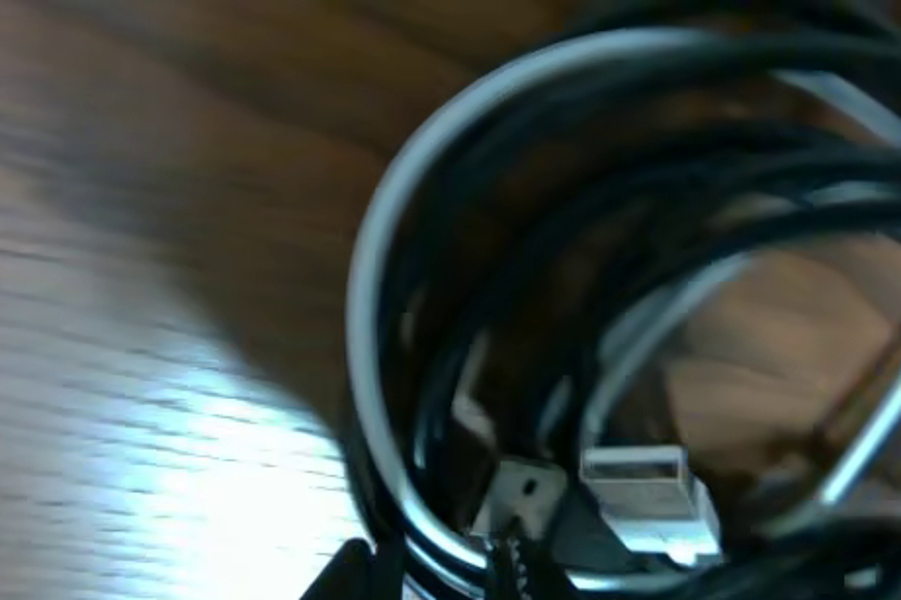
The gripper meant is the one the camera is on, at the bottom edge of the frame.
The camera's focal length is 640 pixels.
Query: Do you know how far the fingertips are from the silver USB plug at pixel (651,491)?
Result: 3.6 cm
